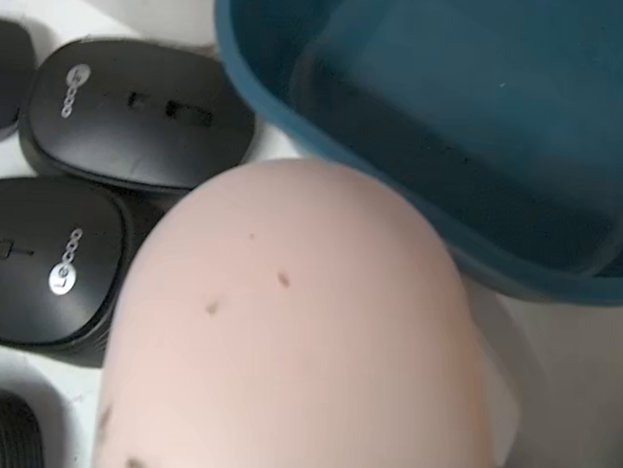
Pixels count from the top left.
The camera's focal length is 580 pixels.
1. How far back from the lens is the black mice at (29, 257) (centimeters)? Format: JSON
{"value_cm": 19.8}
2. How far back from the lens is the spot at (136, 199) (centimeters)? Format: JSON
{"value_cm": 21.4}
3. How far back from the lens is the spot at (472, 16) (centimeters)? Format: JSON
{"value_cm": 23.2}
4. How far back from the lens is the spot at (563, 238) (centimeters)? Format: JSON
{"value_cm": 20.3}
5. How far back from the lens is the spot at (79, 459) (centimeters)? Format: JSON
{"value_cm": 21.0}
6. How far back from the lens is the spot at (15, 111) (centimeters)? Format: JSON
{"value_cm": 23.3}
